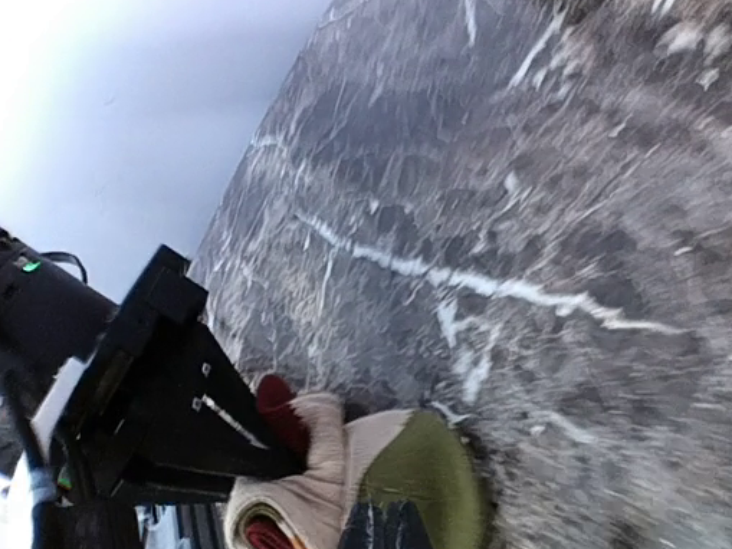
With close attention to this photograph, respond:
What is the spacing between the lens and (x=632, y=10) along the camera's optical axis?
148mm

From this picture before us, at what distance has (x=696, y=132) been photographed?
116mm

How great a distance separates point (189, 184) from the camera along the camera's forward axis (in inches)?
23.97

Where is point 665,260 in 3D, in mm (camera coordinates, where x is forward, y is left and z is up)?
(115, -79, 4)

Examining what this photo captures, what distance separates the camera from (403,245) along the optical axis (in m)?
0.221

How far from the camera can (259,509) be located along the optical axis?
158mm

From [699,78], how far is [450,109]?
12.7 cm

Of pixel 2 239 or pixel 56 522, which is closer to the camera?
pixel 56 522

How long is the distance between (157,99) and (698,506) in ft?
2.076

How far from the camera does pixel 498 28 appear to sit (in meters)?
0.219

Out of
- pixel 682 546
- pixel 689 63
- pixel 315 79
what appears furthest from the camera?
pixel 315 79

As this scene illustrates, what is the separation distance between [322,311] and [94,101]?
1.542 ft

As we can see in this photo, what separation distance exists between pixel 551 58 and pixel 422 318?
119 millimetres

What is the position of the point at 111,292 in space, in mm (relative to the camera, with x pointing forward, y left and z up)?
(629, 357, -25)

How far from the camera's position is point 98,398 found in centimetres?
14.0

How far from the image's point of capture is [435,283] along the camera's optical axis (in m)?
0.193

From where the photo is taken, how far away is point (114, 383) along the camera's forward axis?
0.141m

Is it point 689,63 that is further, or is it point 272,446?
point 272,446

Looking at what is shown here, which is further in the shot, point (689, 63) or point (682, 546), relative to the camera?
point (689, 63)

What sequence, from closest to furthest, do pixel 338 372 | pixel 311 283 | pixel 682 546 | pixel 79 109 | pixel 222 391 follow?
1. pixel 682 546
2. pixel 222 391
3. pixel 338 372
4. pixel 311 283
5. pixel 79 109

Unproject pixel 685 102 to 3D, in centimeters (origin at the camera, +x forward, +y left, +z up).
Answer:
(12.1, -9.6, 5.2)

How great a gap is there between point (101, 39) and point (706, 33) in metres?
0.610

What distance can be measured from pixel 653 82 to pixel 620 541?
0.447 feet
